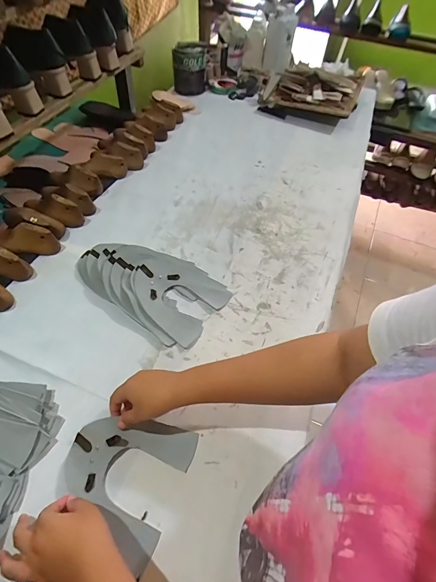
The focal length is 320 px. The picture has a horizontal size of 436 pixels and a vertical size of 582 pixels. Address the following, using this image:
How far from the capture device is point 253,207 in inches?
30.47

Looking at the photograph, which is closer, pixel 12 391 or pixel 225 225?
pixel 12 391

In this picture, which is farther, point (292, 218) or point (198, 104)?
point (198, 104)

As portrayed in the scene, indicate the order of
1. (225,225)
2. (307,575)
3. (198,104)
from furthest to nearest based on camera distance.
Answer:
1. (198,104)
2. (225,225)
3. (307,575)

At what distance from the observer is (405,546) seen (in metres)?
0.151

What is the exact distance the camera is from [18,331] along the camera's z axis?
55.1 cm

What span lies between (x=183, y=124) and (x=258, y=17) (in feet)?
1.756

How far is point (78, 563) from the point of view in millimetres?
312

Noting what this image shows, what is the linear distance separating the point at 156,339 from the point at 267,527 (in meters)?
0.330

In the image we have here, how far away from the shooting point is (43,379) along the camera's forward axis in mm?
503

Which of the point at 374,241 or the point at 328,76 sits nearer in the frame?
the point at 328,76

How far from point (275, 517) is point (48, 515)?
0.261 metres

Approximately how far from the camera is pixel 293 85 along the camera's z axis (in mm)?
1037

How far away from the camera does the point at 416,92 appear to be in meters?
1.402

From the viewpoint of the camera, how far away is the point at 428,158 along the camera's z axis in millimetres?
1402

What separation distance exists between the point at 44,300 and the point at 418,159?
1.599 m

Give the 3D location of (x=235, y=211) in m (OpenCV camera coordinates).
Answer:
(0.041, -0.189, 0.767)

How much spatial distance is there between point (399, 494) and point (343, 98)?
1141 mm

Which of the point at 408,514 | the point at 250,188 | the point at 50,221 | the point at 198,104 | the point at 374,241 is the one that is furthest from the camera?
the point at 374,241

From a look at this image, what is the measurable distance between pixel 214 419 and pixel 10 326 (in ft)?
1.257

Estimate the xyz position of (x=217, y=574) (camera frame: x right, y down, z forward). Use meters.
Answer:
(-0.001, 0.324, 0.369)

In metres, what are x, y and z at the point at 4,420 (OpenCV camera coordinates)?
(-0.285, 0.173, 0.432)

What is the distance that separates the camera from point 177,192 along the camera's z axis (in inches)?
31.53
